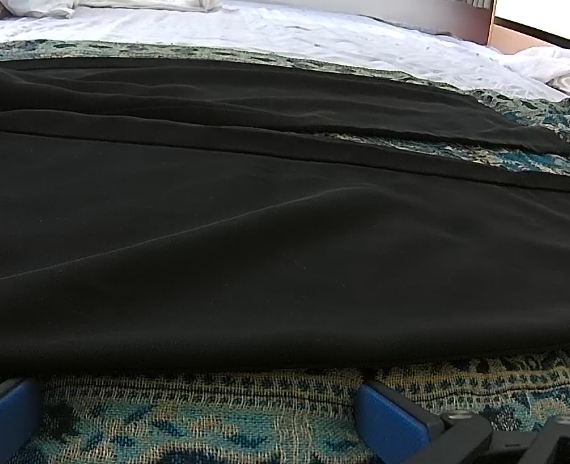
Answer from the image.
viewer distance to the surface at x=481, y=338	7 inches
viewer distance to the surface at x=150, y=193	10 inches
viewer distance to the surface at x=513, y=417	6 inches
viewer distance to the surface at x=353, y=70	26 inches
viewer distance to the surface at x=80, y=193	9 inches
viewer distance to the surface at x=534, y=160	18 inches
